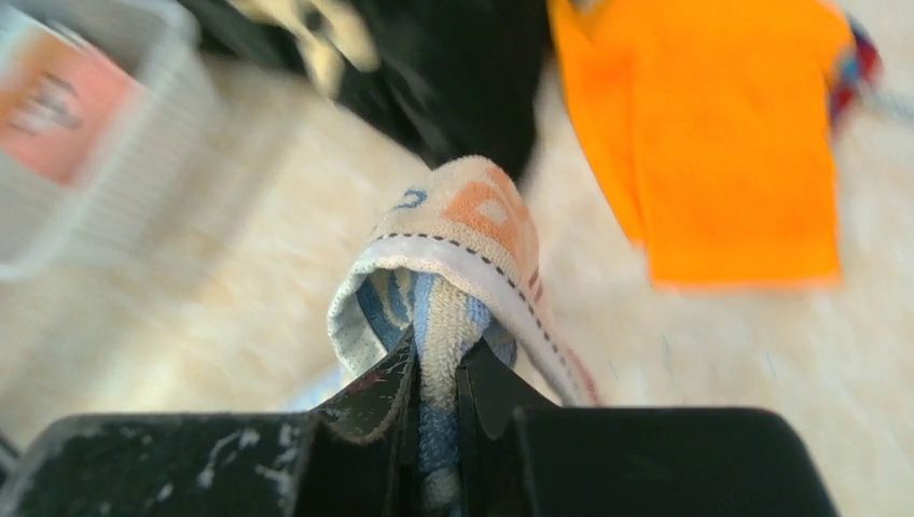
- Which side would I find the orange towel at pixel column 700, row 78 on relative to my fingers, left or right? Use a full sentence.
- The lateral correction needed for the orange towel at pixel column 700, row 78 is to the right.
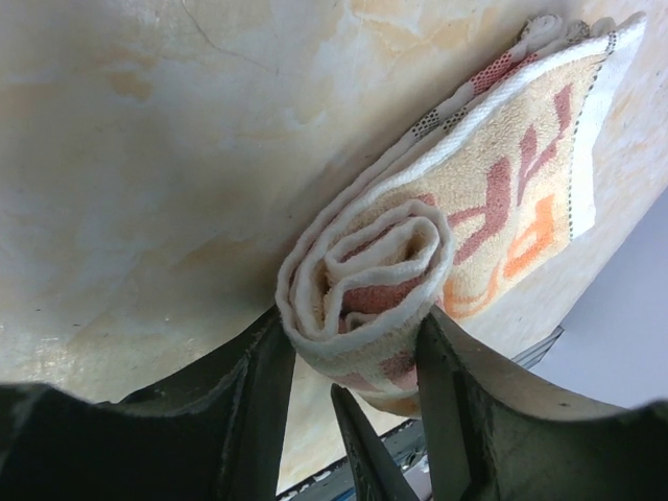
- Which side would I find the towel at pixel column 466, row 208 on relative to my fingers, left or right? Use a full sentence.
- The lateral correction needed for the towel at pixel column 466, row 208 is to the right.
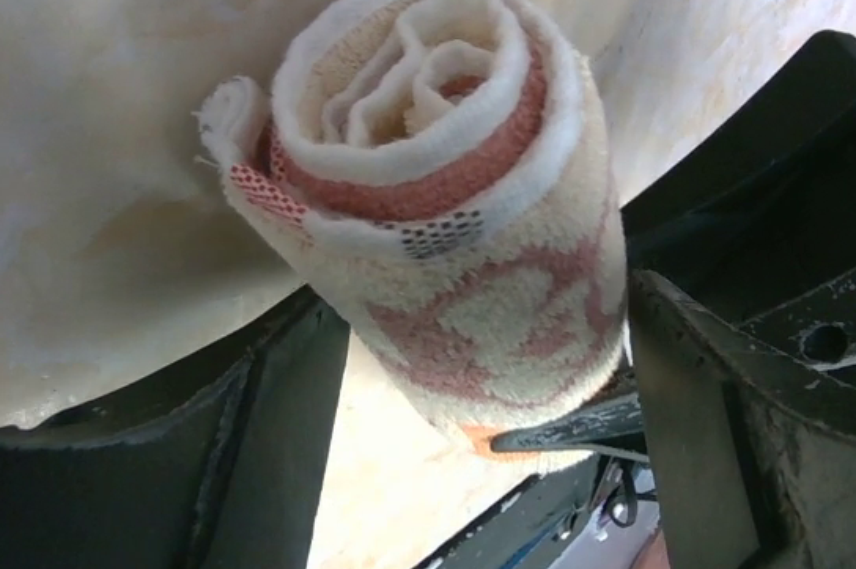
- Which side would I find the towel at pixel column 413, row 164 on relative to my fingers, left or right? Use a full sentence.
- The lateral correction needed for the towel at pixel column 413, row 164 is to the left.
